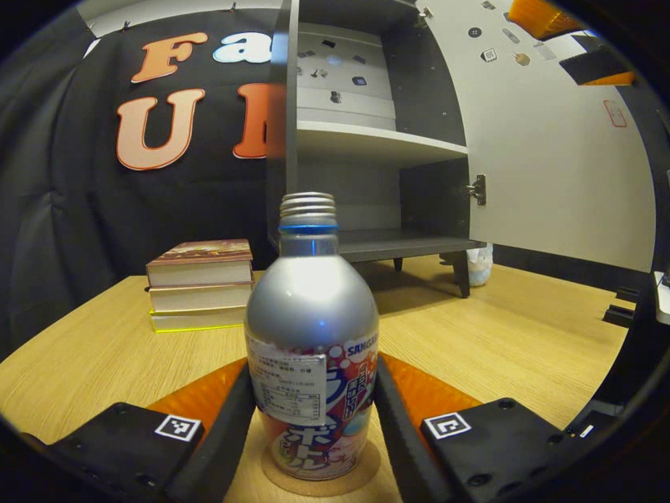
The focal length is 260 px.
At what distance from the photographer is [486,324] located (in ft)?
1.207

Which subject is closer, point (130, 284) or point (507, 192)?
point (507, 192)

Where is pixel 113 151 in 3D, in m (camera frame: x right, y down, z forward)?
(-0.696, -0.360, 0.539)

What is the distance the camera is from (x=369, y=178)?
632mm

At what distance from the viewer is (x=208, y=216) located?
27.42 inches

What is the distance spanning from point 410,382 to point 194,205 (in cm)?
76.0

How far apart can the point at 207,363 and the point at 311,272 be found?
281 millimetres

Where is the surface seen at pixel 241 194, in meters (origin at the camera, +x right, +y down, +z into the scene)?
(-0.273, -0.188, 0.711)

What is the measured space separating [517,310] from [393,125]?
0.623m

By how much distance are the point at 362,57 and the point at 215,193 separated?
26.27 inches

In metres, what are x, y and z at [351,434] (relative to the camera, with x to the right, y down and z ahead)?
(0.010, 0.101, 0.097)

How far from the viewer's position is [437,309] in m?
0.447

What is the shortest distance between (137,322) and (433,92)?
832 millimetres

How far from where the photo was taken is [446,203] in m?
0.511

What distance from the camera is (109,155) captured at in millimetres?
536

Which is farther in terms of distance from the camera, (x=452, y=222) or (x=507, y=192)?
(x=452, y=222)

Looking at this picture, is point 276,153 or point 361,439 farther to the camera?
point 276,153

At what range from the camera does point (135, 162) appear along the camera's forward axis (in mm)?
579

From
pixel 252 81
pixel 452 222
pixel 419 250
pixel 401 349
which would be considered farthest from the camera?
pixel 252 81

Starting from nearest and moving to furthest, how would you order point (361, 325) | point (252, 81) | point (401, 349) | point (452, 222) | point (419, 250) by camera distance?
point (361, 325) < point (401, 349) < point (419, 250) < point (452, 222) < point (252, 81)

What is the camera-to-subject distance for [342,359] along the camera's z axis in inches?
3.49

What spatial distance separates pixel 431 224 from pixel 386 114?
0.386 m

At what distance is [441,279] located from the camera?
2.040 feet
